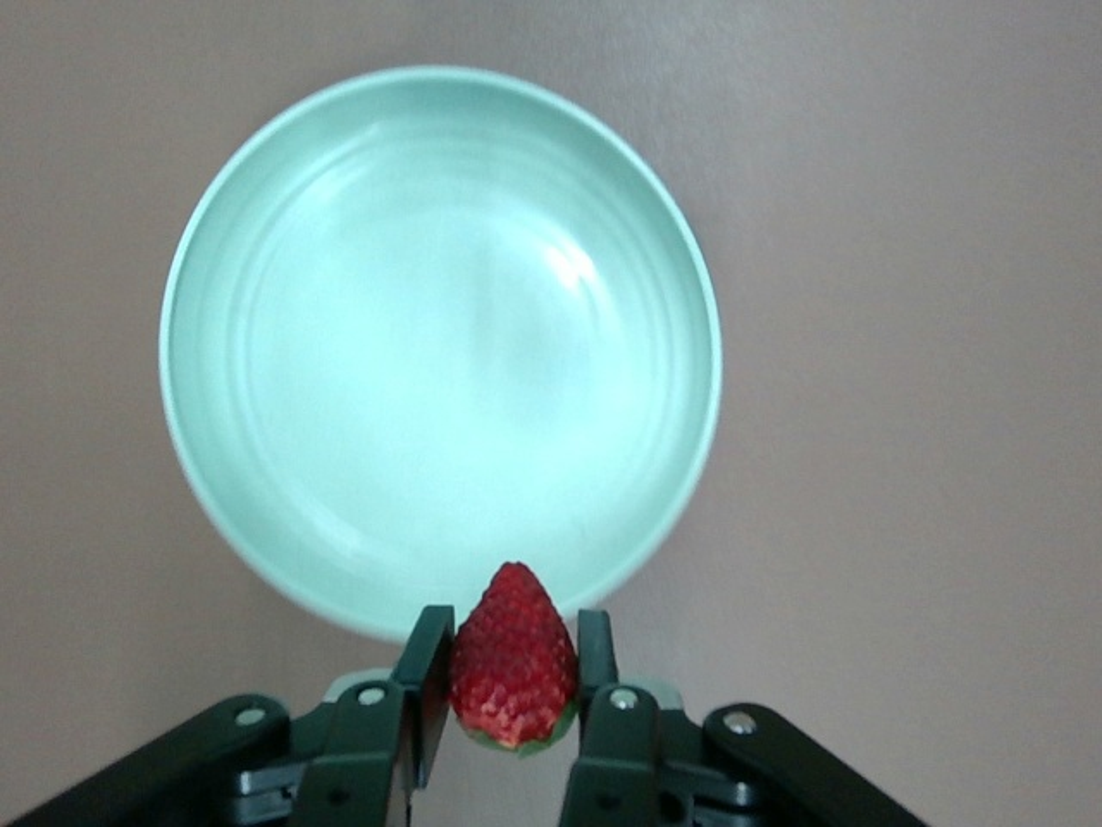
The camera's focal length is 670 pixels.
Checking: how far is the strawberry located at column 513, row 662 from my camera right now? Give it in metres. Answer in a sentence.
The estimated depth of the strawberry located at column 513, row 662 from the camera is 0.133 metres.

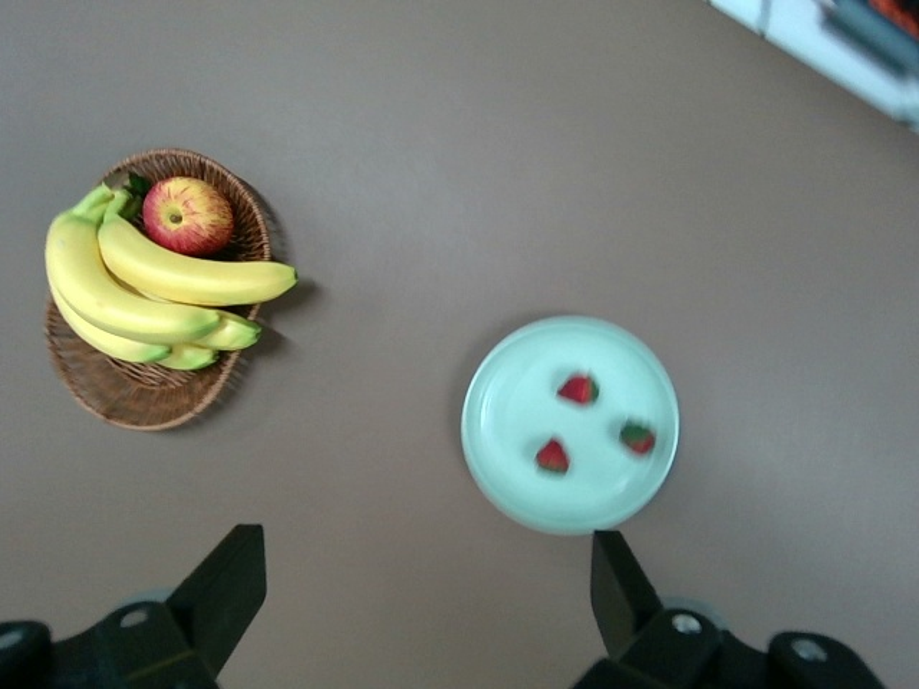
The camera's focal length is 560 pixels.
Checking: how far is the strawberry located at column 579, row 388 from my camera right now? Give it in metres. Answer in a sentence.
The estimated depth of the strawberry located at column 579, row 388 from the camera is 0.518 metres.

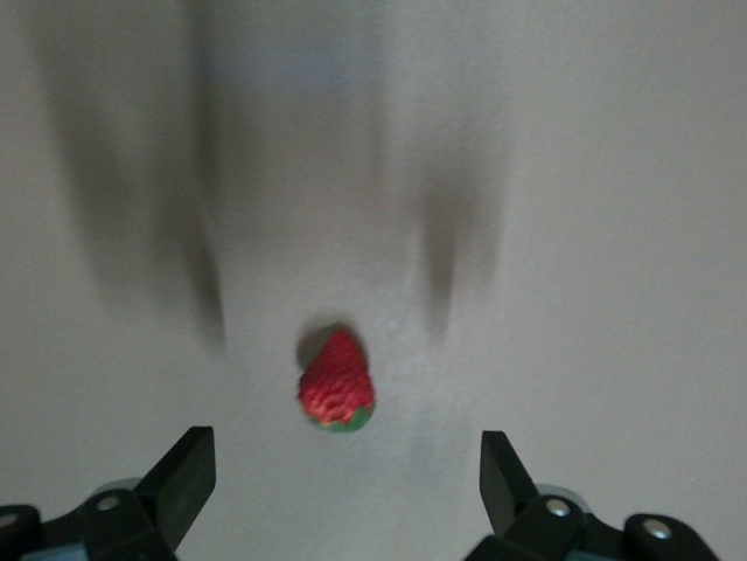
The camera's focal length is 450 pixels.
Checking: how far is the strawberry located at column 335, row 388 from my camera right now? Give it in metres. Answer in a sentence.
The estimated depth of the strawberry located at column 335, row 388 from the camera is 0.170 metres.

